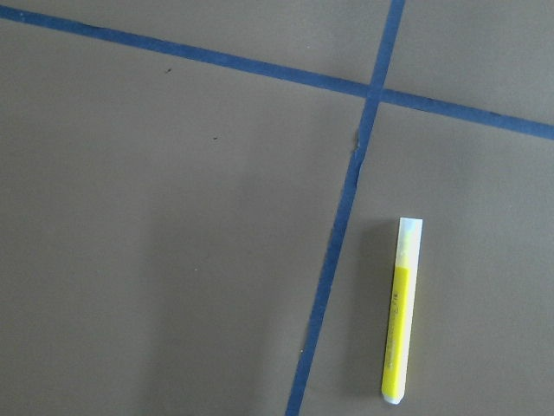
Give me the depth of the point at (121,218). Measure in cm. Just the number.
32
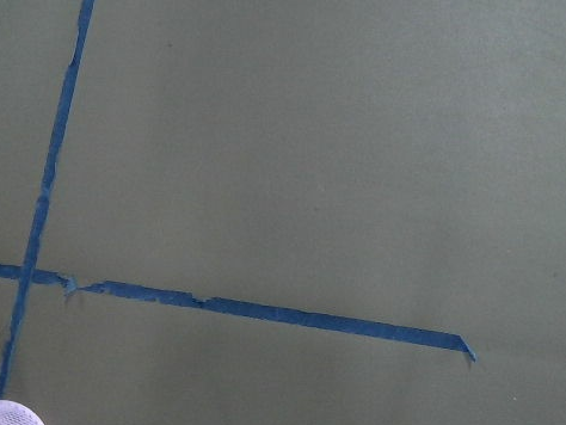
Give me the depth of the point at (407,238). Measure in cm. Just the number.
38
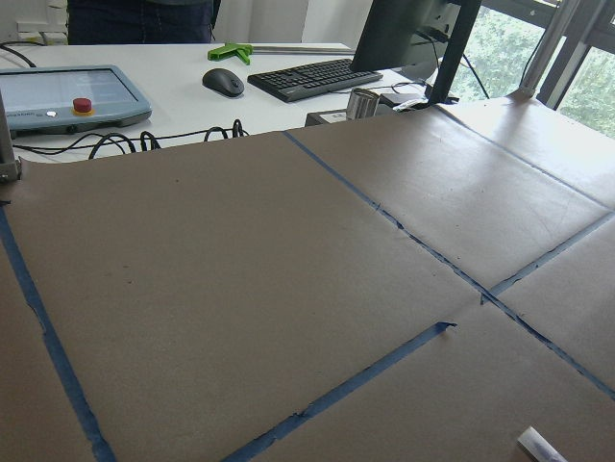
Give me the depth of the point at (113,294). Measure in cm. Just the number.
39
